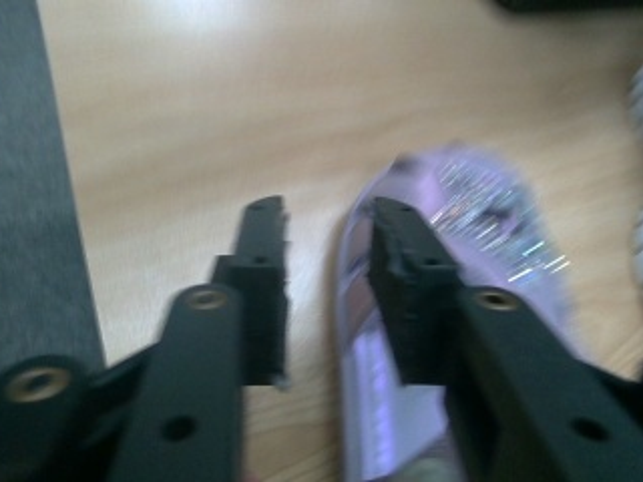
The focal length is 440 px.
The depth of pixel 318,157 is 172 mm.
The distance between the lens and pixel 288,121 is 175 mm.
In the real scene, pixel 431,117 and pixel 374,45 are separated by 45 mm, point to point.
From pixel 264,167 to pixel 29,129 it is 771 mm.
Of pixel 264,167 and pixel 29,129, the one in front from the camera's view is pixel 264,167.
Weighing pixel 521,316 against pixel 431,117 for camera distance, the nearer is pixel 521,316.
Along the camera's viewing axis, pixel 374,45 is 209 mm out.
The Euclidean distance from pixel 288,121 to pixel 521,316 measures 127 mm.
